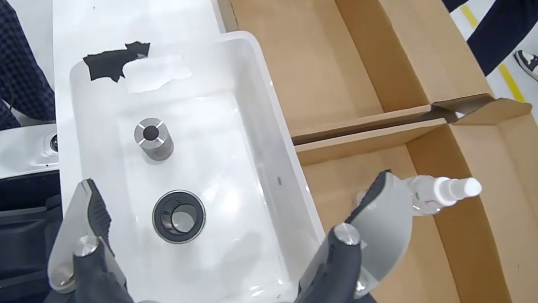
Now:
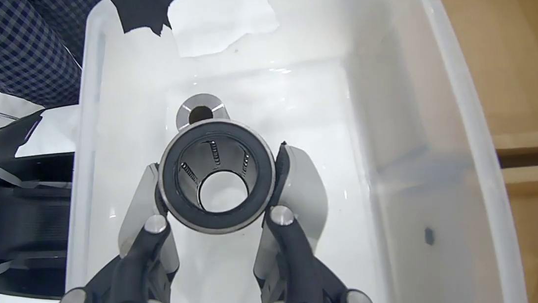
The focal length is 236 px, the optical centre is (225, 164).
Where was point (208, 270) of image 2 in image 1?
hidden
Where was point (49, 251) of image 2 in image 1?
out of view
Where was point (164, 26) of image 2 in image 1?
[120, 77]
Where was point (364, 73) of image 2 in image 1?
[245, 99]
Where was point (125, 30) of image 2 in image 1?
[92, 79]
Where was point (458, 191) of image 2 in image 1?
[282, 155]
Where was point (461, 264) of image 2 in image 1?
[290, 187]
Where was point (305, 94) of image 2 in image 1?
[214, 112]
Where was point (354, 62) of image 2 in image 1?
[240, 92]
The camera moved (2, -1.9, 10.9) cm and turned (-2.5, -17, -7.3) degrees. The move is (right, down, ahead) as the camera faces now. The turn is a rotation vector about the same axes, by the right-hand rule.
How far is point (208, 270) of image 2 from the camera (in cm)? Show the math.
In image 1: hidden, so can't triangulate
Estimated depth ≈ 19.3 cm
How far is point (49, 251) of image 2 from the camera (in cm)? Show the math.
In image 1: out of view, so can't triangulate
Estimated depth ≈ 53.7 cm
